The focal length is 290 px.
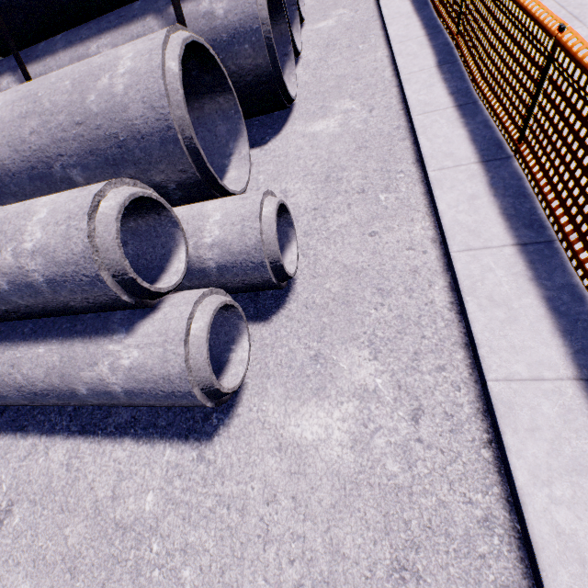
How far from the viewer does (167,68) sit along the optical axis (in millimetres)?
3061

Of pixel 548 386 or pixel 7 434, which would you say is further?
pixel 7 434

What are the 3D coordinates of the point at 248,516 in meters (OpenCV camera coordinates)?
(-0.36, 1.75, 2.31)

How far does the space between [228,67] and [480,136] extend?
3845mm

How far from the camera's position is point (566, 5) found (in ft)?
15.1

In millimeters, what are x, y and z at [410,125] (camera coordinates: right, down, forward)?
(1716, -2489, 4340)

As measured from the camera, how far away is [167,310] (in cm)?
240

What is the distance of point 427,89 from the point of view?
444 centimetres

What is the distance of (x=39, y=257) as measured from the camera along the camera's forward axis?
6.89 ft

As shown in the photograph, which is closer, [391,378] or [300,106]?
[391,378]

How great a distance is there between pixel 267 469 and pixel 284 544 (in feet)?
1.64

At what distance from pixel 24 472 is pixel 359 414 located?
3.51 m

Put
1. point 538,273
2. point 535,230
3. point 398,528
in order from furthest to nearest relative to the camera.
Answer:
point 535,230 > point 538,273 > point 398,528

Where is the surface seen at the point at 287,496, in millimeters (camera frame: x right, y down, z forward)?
(-54, 1593, 2312)

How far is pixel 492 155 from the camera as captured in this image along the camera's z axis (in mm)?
3395

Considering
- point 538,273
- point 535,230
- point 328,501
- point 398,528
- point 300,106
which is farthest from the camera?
point 300,106

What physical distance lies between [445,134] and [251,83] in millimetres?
3149

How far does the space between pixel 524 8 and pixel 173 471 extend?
217 inches

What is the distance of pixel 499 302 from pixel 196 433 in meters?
2.96

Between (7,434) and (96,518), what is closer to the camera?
(96,518)

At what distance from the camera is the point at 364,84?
5.33m

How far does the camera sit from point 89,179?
144 inches

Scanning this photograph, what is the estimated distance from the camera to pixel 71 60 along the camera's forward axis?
4.99 m
